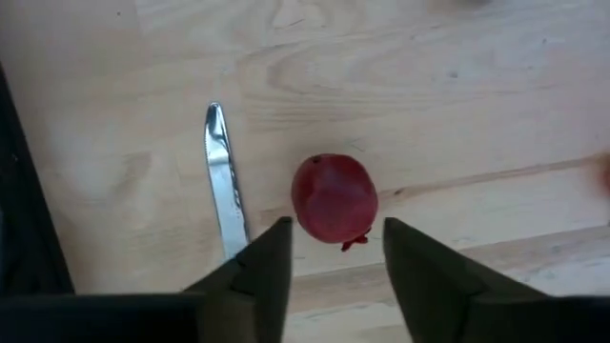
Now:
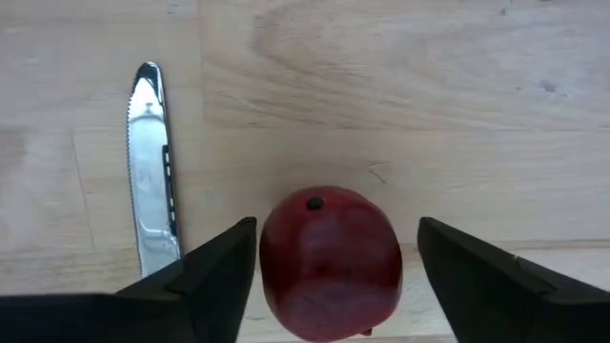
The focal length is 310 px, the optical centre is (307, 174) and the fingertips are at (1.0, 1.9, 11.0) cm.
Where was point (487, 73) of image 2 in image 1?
[412, 74]
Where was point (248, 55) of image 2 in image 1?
[268, 89]
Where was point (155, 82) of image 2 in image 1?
[218, 114]
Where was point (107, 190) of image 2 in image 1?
[196, 182]
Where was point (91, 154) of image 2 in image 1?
[186, 162]
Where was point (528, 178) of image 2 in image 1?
[455, 135]
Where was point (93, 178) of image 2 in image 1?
[187, 175]
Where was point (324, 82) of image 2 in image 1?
[315, 96]
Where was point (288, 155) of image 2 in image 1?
[301, 143]
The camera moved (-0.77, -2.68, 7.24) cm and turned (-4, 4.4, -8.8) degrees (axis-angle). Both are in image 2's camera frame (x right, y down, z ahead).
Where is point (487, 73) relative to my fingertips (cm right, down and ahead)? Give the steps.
Same point in image 1: (412, 74)
Lens distortion: small
Without the rotation = (412, 74) rotated by (4, -4.4, 8.8) degrees = (404, 68)
Parallax in x = 404 − 487 = -83 px
Pixels from centre = 404 − 307 = 97 px
Depth = (focal length × move right − pixels from centre × move ahead) ÷ parallax = (310 × (-0.77) − 97 × 7.24) ÷ (-83) = (-238.7 − 702.28) ÷ (-83) = -940.98 ÷ (-83) = 11.3 cm
Right of the camera = (x − centre x) × depth ÷ focal length = (487 − 307) × 11.3 ÷ 310 = 6.6 cm
Down from the camera = (y − centre y) × depth ÷ focal length = (73 − 174) × 11.3 ÷ 310 = -3.7 cm
From the fingertips = (right, down, depth) − fingertips = (6.6, -3.7, 11.3) − (1.0, 1.9, 11.0) = (5.6, -5.6, 0.3) cm
Between the fingers? no
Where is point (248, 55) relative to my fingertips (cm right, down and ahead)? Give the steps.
Same point in image 1: (268, 89)
Lens distortion: small, but the point shifts too little to triangulate reliably
Depth ≈ 10.6 cm
Right of the camera = (x − centre x) × depth ÷ focal length = (248 − 307) × 10.6 ÷ 310 = -2.0 cm
Down from the camera = (y − centre y) × depth ÷ focal length = (55 − 174) × 10.6 ÷ 310 = -4.1 cm
From the fingertips = (right, down, depth) − fingertips = (-2.0, -4.1, 10.6) − (1.0, 1.9, 11.0) = (-3.0, -6.0, -0.4) cm
Between the fingers? no
